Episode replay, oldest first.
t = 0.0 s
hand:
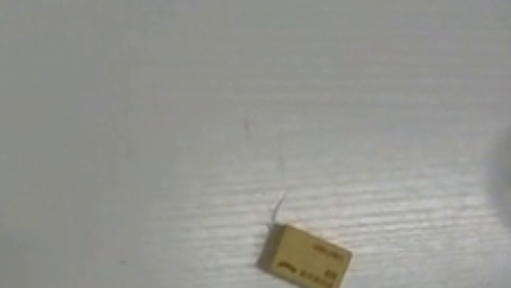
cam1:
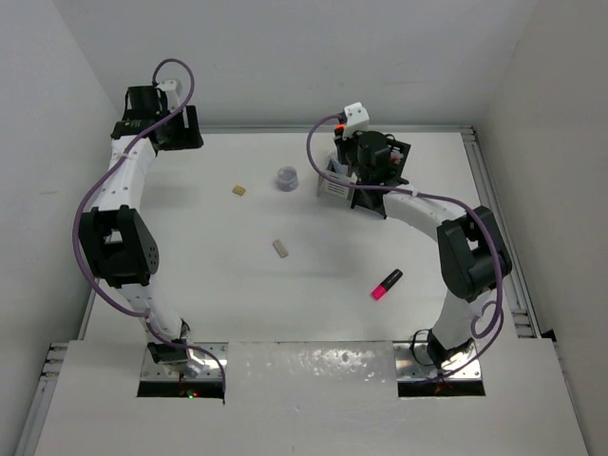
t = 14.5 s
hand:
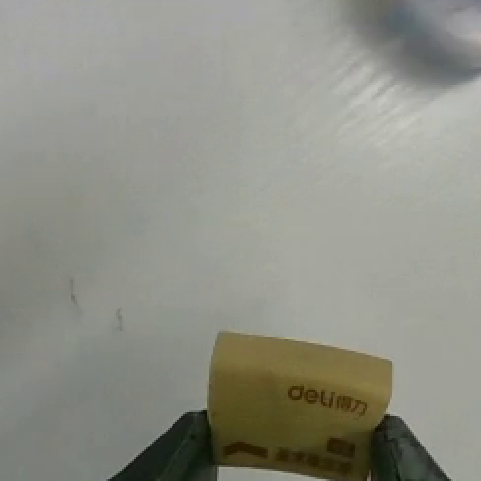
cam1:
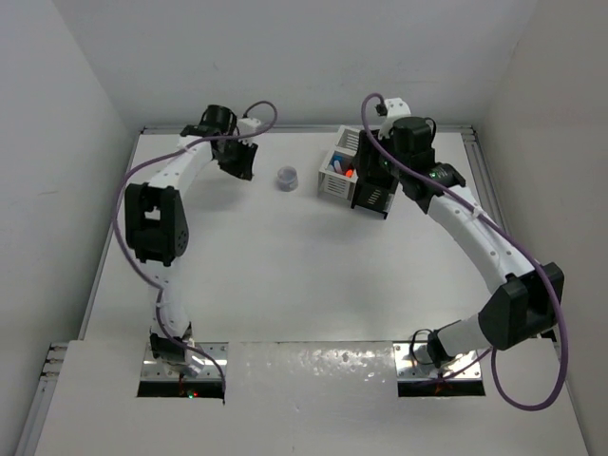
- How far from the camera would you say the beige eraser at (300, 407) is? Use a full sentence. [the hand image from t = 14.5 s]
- The estimated depth of the beige eraser at (300, 407) from the camera is 13.6 cm.
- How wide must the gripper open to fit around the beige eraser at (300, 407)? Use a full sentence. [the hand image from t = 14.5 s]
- The beige eraser at (300, 407) is approximately 3.1 cm in width.
